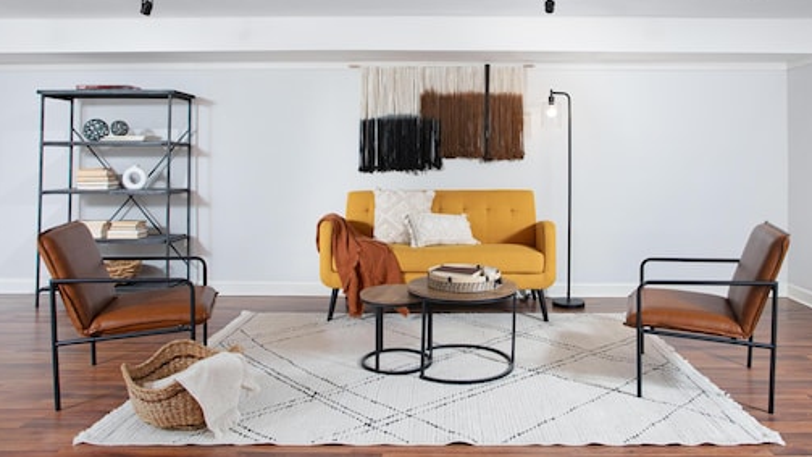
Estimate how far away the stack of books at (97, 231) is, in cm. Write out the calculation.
Edges: (82, 223), (110, 223)
True span ≈ 23.1 cm
Span in pixels = 110 − 82 = 28 px
Focal length ≈ 610 px
Depth = focal length × true span / span in pixels = 610 × 23.1 / 28 = 503.2 cm
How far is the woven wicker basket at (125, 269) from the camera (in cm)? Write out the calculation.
Edges: (104, 265), (142, 265)
True span ≈ 31.4 cm
Span in pixels = 142 − 104 = 38 px
Depth = focal length × true span / span in pixels = 610 × 31.4 / 38 = 504.1 cm
